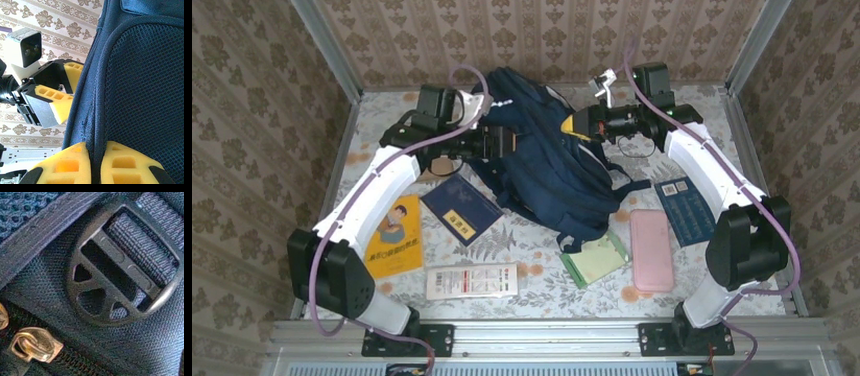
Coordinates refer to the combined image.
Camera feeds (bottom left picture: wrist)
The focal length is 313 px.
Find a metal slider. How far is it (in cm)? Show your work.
Position in the image: (33, 345)
Opposite edges: (16, 332), (54, 358)
Apparent size = √((54 - 16)² + (358 - 332)²) = 46 px
Actual size ≈ 1.4 cm
Distance = focal length · actual size / apparent size = 313 · 1.4 / 46 = 9.5 cm
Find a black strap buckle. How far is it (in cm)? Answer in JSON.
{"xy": [123, 270], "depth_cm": 9.2}
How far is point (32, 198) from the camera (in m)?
0.089
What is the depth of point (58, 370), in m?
0.095
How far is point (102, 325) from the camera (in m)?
0.094
